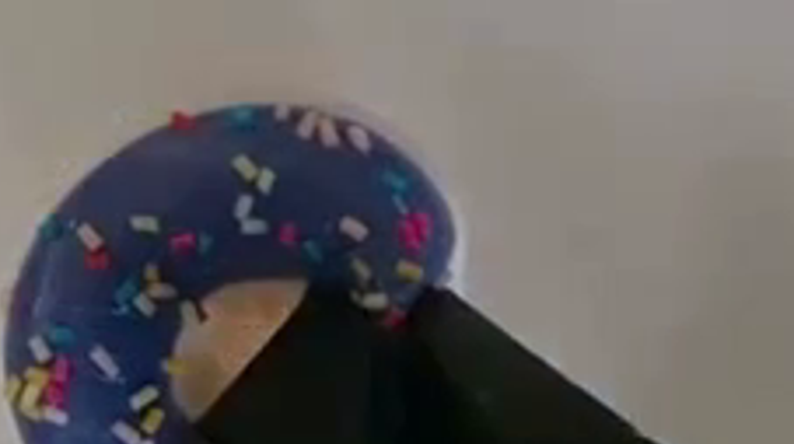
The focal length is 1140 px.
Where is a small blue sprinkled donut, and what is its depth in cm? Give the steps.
Location: (211, 295)
Endpoints: (9, 395), (395, 149)
Size in pixels = sqrt((395 - 9)^2 + (395 - 149)^2) = 458 px
Real size: about 4.5 cm
Depth = focal length * real size / size in pixels = 1140 * 4.5 / 458 = 11.2 cm
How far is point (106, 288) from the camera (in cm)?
10.9
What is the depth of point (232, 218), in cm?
11.0
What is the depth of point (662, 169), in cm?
13.5
